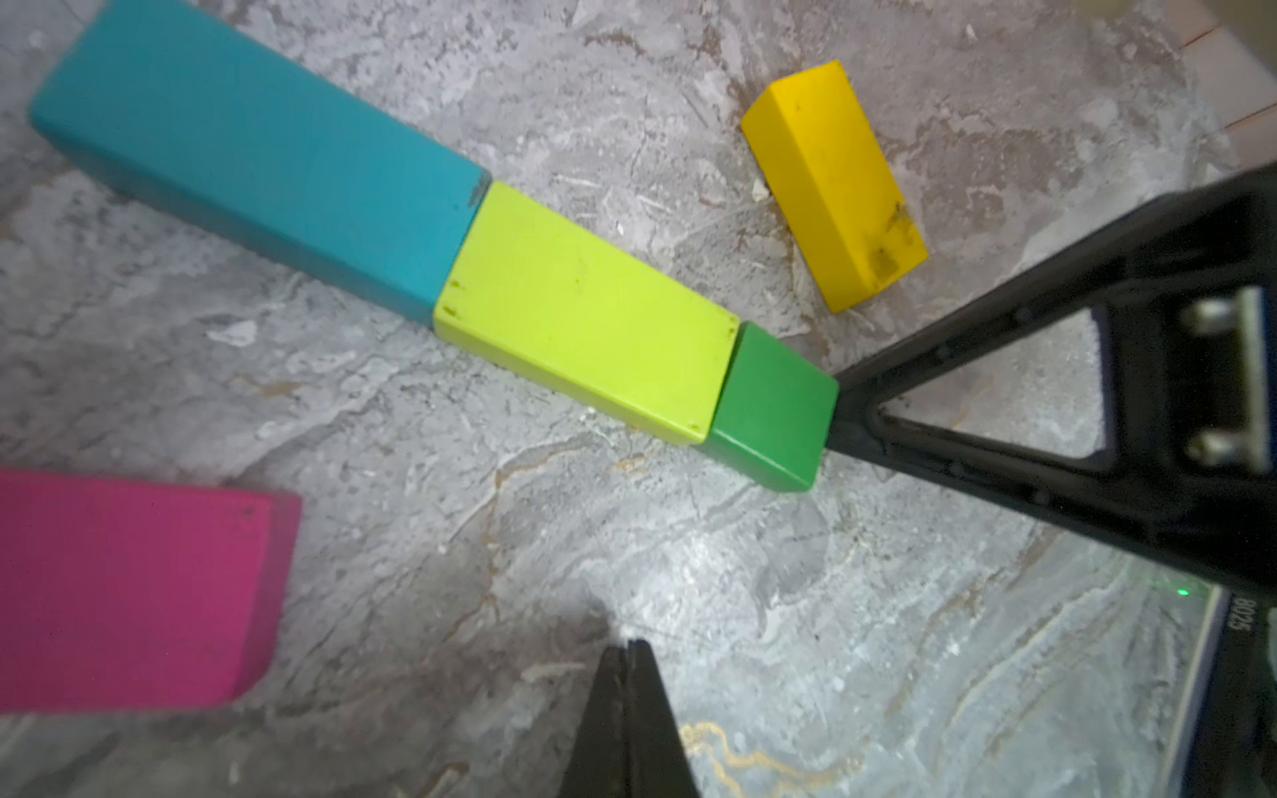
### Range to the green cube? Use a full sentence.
In camera coordinates, the green cube has a depth of 10.1 centimetres.

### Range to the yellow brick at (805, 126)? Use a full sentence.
In camera coordinates, the yellow brick at (805, 126) has a depth of 11.7 centimetres.

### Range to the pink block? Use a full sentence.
In camera coordinates, the pink block has a depth of 6.3 centimetres.

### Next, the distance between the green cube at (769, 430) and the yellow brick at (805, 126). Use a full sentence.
The segment joining the green cube at (769, 430) and the yellow brick at (805, 126) has a length of 7.7 centimetres.

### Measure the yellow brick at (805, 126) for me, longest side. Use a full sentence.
The maximum extent of the yellow brick at (805, 126) is roughly 5.8 centimetres.

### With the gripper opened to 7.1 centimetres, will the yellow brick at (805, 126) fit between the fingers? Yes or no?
Yes

